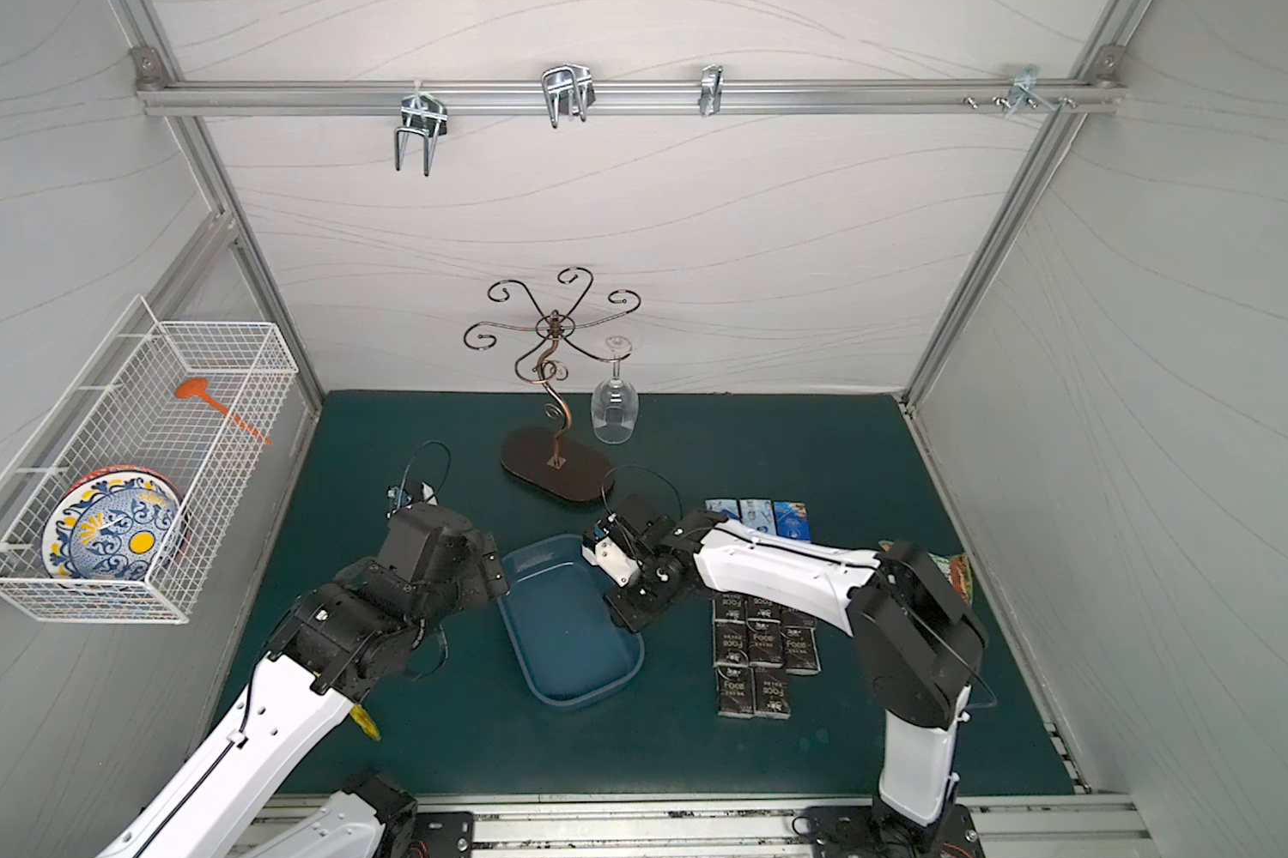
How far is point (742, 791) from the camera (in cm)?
79.5
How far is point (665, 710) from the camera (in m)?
0.865
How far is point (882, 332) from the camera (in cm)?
116.9
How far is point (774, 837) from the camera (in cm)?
77.0
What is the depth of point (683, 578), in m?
0.672
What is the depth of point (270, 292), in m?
1.049
